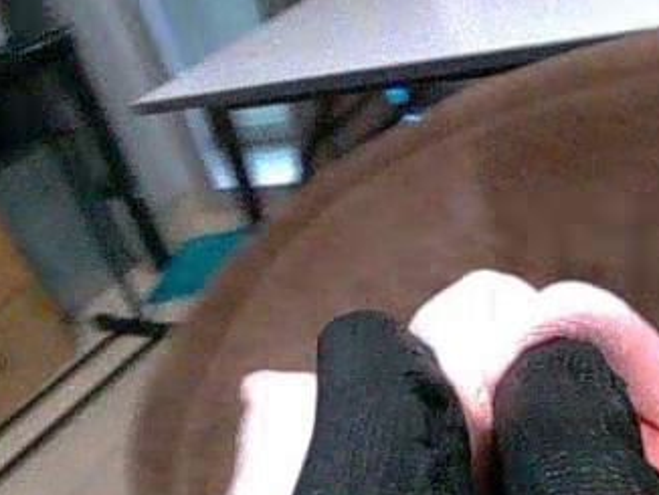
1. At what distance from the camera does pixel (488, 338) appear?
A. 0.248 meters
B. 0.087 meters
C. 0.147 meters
B
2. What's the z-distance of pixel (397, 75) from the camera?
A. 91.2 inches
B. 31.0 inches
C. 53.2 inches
B
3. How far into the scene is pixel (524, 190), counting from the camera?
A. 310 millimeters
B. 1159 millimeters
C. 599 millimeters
C
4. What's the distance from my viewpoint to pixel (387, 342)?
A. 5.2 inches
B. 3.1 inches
B
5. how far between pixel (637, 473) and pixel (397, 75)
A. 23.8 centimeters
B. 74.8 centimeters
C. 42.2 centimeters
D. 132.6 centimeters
B
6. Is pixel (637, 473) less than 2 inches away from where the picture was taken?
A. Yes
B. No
B
